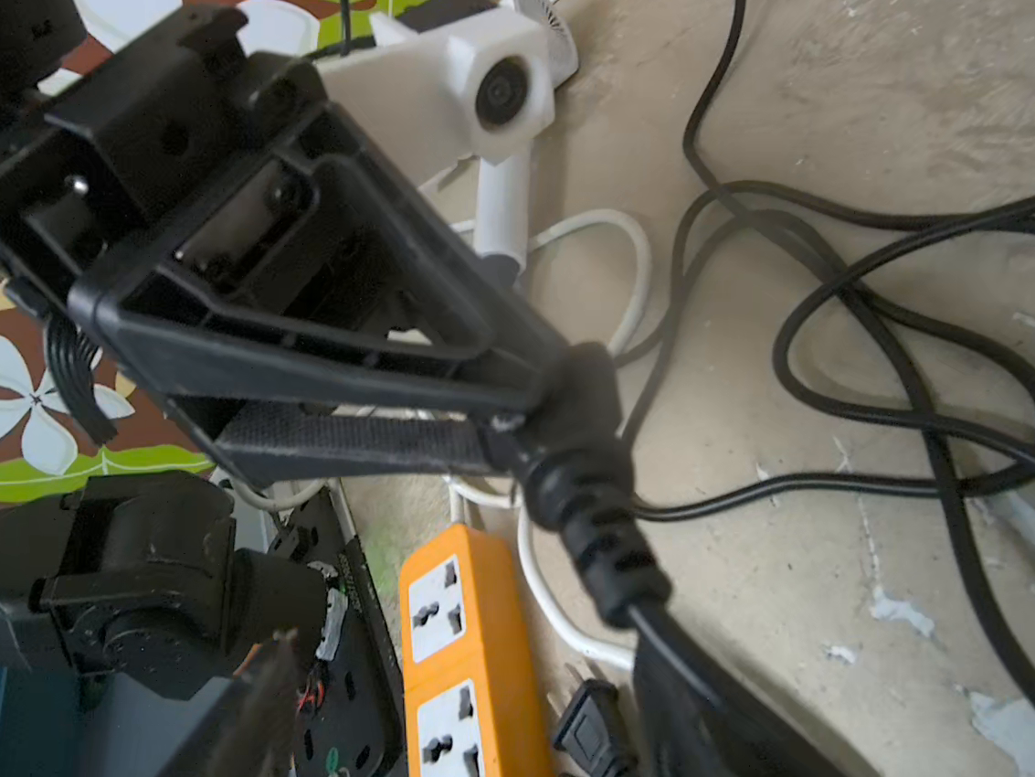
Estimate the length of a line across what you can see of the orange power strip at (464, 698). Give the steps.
True size ≈ 5.7 cm
Opposite edges: (406, 702), (539, 695)
Size in pixels = √((539 − 406)² + (702 − 695)²) = 133 px
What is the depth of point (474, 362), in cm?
10.6
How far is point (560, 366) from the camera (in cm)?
10.5
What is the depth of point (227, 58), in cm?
13.1
